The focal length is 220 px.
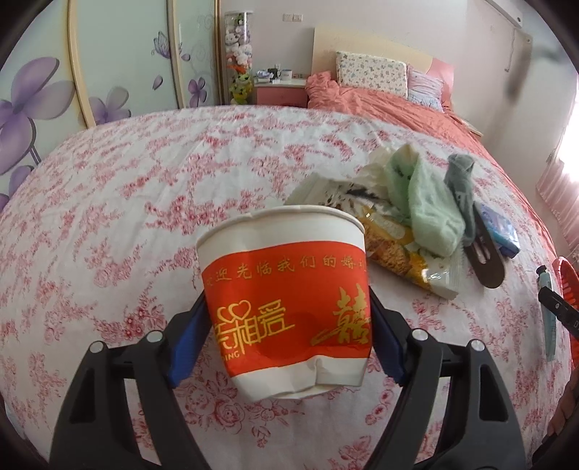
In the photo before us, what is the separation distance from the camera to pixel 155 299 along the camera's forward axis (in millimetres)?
125

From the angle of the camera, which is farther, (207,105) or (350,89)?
(207,105)

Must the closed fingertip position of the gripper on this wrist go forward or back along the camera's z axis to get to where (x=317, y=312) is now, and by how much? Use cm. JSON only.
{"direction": "back", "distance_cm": 5.0}

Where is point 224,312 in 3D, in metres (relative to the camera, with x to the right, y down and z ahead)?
(-0.026, 0.030, 0.082)

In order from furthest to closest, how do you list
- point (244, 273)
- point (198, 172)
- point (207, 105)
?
point (207, 105)
point (198, 172)
point (244, 273)

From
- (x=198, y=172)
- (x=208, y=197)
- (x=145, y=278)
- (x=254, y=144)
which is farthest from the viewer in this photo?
(x=254, y=144)

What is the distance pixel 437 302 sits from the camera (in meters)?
0.133

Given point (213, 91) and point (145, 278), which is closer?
point (145, 278)

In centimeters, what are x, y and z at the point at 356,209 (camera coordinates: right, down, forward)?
(4.9, -1.9, 15.2)

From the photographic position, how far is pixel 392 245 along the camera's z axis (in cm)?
14.2

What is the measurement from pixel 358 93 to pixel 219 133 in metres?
1.563

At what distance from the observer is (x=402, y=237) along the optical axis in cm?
14.5

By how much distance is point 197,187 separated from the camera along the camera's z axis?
0.198m

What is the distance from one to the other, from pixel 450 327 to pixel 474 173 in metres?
0.311

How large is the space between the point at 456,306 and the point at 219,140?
31.3cm

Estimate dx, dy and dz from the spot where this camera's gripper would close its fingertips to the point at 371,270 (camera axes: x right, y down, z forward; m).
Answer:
(0.059, -0.011, 0.019)

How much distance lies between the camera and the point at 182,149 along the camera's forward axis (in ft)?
0.808

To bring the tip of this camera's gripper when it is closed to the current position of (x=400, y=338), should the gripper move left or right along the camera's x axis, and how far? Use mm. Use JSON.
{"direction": "right", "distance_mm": 43}

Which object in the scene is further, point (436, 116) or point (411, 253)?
point (436, 116)

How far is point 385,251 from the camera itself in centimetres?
14.2

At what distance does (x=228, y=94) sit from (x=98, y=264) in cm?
220.4

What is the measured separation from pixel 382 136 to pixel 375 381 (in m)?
0.322

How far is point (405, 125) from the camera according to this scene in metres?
1.072

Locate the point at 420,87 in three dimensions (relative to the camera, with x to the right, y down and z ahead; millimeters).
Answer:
(1213, -1377, 1430)

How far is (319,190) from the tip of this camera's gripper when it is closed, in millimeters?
82

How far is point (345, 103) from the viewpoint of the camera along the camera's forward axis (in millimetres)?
1140

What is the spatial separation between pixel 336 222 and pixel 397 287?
8.5 centimetres
